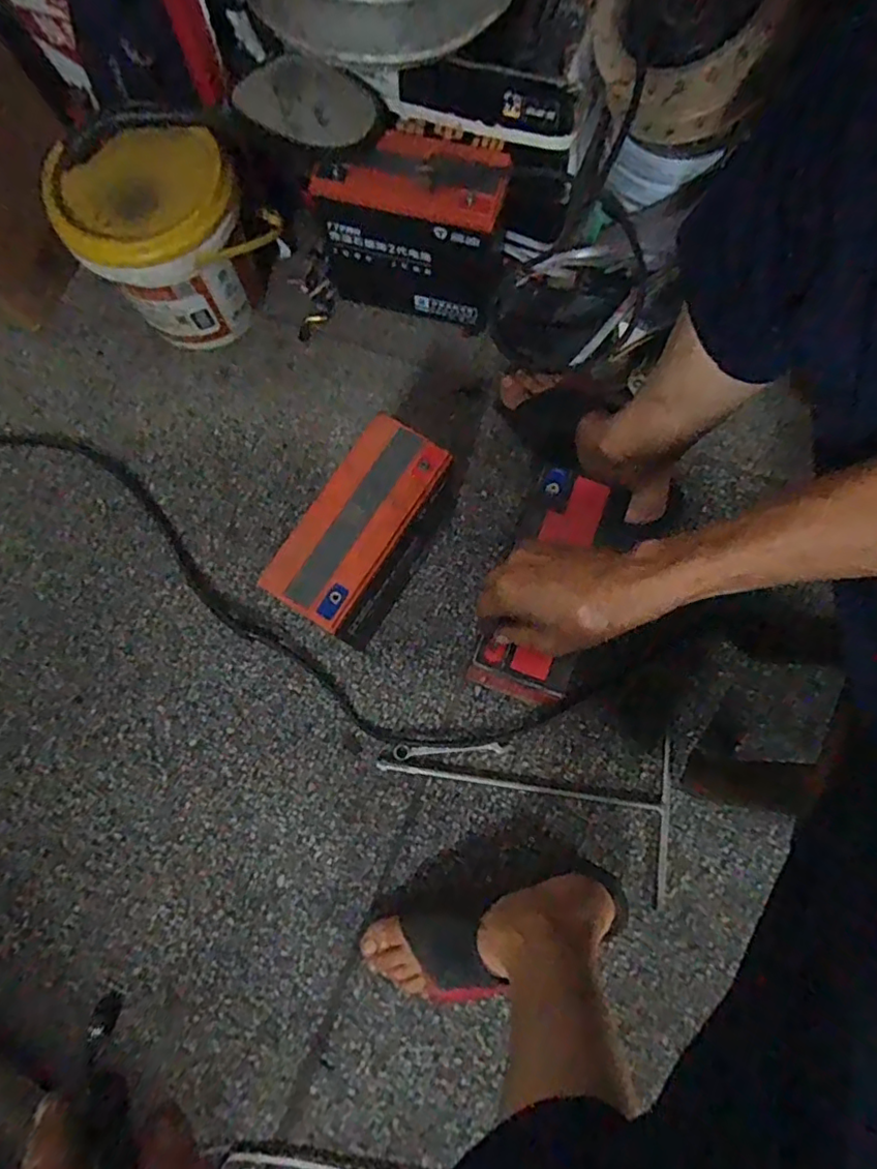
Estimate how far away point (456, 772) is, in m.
0.594
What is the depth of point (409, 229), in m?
0.605
